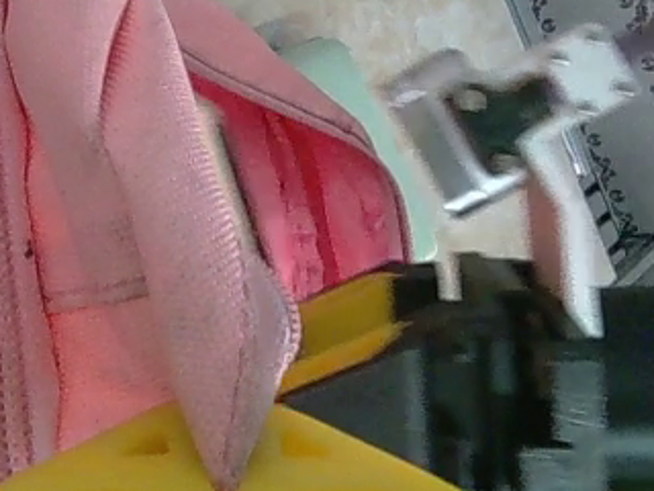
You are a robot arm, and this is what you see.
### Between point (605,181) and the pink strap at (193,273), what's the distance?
30.4 inches.

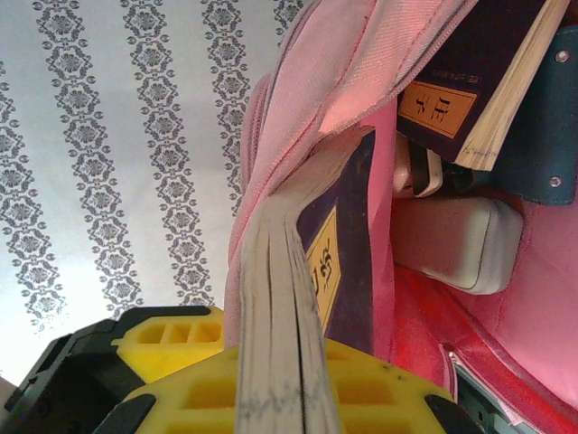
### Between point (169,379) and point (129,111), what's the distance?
26.4 inches.

